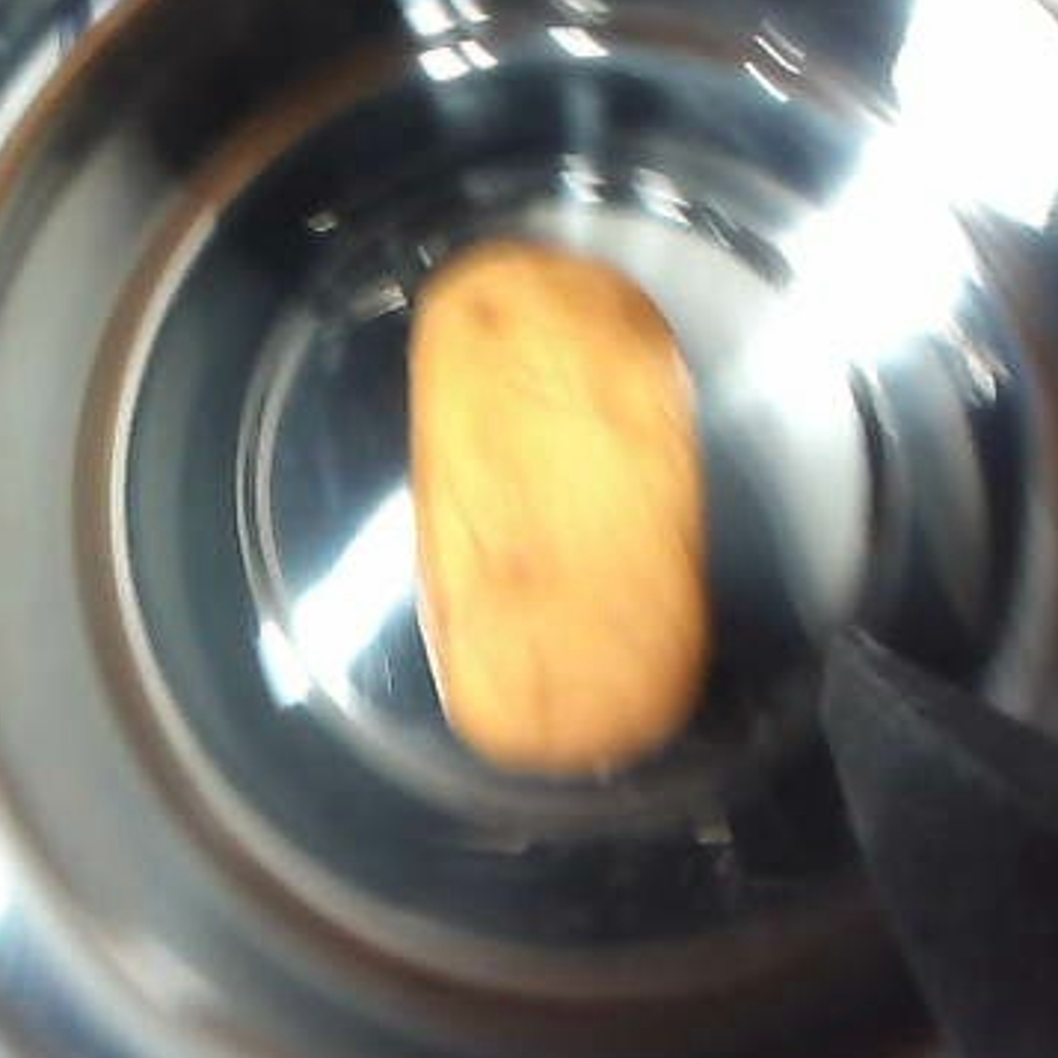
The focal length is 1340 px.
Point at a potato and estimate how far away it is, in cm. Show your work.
Location: (555, 416)
Edge pixels: (547, 248), (571, 772)
Size in the image = √((571 - 547)² + (772 - 248)²) = 525 px
True size ≈ 9.2 cm
Depth = focal length · true size / size in the image = 1340 · 9.2 / 525 = 23.5 cm
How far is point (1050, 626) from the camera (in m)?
0.218
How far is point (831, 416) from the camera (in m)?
0.264
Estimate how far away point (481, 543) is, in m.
0.226
